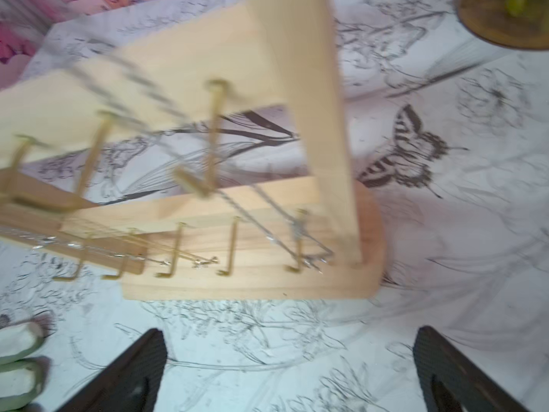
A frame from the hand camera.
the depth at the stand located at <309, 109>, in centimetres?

6.2 centimetres

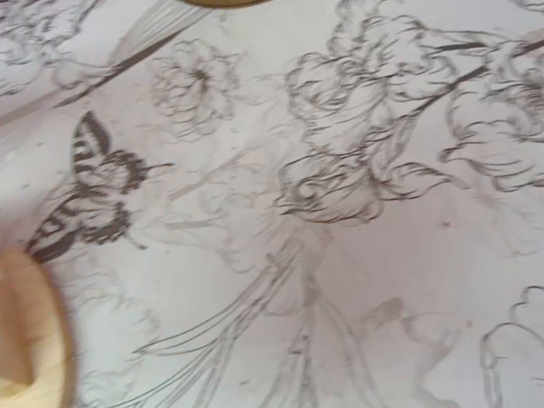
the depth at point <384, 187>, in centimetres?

24.7 centimetres

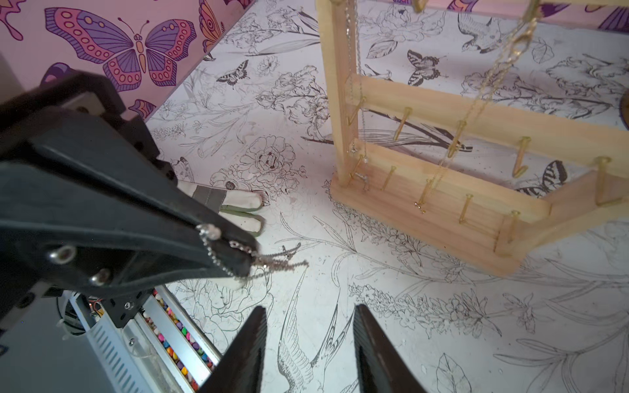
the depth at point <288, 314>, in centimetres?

30.6 centimetres

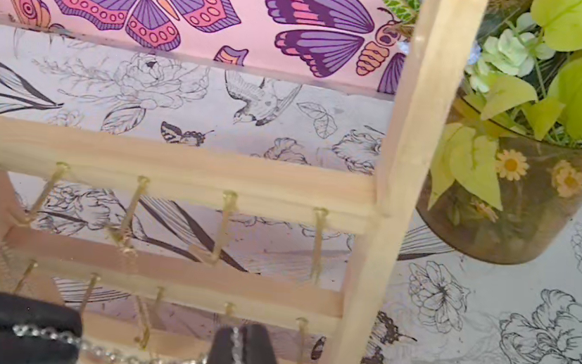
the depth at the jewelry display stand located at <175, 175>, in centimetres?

21.0 centimetres

